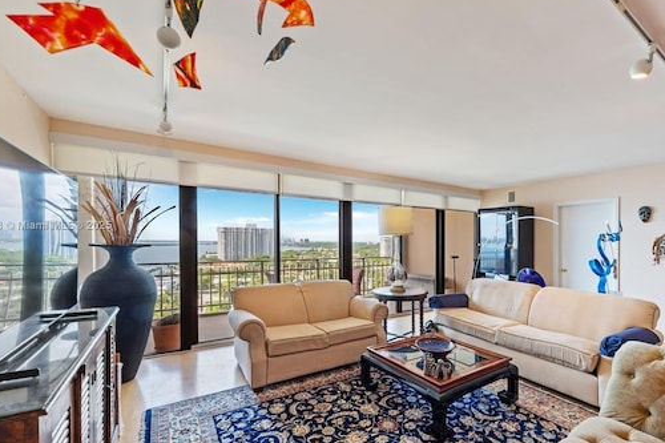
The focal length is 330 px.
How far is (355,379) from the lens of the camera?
2.87 metres

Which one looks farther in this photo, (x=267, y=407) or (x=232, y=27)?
(x=267, y=407)

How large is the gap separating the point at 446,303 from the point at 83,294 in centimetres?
342

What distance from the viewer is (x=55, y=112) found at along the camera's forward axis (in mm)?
3020

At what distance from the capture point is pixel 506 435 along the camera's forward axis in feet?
6.45

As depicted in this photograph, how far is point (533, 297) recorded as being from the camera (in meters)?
3.26

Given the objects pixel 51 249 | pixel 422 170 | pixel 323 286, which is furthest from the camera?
pixel 422 170

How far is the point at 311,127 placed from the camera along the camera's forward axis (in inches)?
120

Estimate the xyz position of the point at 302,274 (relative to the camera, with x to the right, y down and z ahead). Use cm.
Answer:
(-40, 79, 493)

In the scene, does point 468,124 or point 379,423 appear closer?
point 379,423

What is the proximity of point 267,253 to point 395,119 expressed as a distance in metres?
2.44

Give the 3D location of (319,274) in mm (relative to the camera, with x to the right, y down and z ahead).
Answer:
(-155, 808, 5042)

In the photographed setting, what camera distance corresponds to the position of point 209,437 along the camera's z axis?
217cm

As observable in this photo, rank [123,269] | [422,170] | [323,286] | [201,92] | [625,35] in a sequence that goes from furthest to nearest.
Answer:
1. [422,170]
2. [323,286]
3. [123,269]
4. [201,92]
5. [625,35]

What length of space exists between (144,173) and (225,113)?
136 cm

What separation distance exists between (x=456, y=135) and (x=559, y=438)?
2492 mm

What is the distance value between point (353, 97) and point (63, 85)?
77.7 inches

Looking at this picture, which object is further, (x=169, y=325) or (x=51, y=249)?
(x=169, y=325)

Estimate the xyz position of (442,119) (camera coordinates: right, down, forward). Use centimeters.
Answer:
(94, -86, 270)

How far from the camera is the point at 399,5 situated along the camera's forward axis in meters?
1.44

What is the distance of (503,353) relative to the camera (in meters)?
2.87

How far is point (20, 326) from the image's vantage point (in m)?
1.61

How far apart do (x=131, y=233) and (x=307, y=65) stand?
2.14 metres
